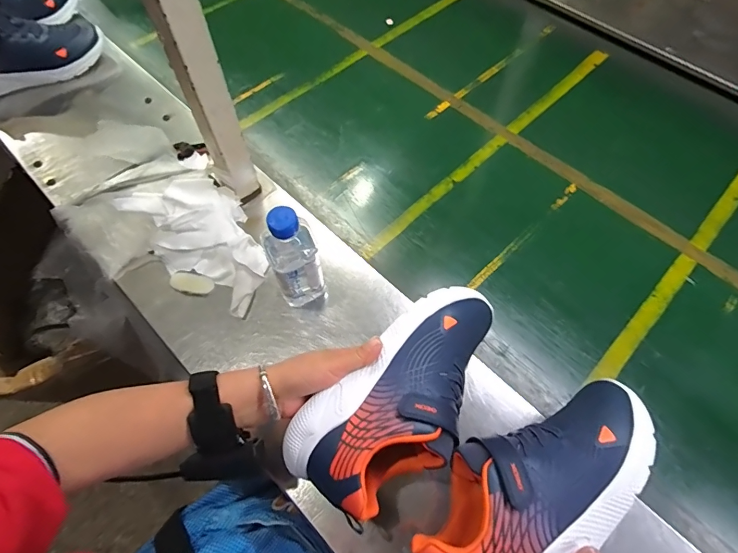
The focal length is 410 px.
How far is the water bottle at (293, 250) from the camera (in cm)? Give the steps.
Edge pixels: (275, 206), (309, 304)
Real size ≈ 12.5 cm
Size in pixels = √((309 - 275)² + (304 - 206)²) = 104 px
Distance from the camera = focal length × real size / size in pixels = 410 × 12.5 / 104 = 49.3 cm
